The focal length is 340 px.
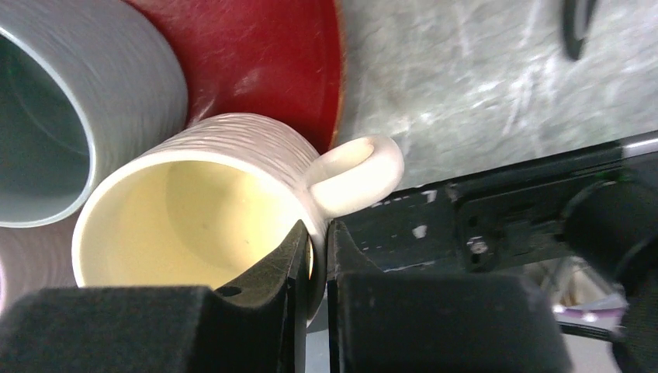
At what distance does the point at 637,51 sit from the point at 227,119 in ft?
0.80

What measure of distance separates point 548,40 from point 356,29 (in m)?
0.11

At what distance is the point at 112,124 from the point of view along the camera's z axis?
5.57 inches

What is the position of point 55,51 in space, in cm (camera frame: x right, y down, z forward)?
(-10.2, -4.9, 12.1)

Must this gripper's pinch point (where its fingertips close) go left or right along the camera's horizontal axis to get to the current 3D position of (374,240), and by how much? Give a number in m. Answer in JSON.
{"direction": "right", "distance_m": 0.036}

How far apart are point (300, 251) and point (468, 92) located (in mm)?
159

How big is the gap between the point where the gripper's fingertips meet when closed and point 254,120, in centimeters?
6.5

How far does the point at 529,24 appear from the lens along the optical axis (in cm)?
19.3

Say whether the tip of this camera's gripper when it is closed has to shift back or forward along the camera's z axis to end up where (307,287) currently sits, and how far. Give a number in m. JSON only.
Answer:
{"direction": "back", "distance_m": 0.020}

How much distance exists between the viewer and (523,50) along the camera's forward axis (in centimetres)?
19.9

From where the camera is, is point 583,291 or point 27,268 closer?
point 27,268

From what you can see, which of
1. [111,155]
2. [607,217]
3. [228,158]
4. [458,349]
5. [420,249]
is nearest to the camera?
[458,349]

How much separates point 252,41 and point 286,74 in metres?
0.03

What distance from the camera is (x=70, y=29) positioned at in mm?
134

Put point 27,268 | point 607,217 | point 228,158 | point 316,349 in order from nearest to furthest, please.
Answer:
point 228,158, point 27,268, point 607,217, point 316,349

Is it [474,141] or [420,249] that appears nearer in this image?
[474,141]

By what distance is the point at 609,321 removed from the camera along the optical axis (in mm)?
280

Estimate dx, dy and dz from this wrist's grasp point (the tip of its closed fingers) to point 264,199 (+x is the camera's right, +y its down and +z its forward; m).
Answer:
(-0.034, -0.011, 0.038)

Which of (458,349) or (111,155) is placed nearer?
(458,349)

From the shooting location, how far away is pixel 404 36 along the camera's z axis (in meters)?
0.20

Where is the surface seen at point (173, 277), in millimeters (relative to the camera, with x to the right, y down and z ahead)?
(-85, 49, 176)

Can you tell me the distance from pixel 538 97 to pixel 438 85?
0.07 meters

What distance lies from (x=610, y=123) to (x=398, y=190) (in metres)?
0.15

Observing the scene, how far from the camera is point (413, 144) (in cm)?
22.6

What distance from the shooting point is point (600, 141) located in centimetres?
22.6

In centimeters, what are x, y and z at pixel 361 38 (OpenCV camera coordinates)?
(1.6, -8.5, 19.5)

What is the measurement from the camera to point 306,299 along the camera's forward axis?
0.410ft
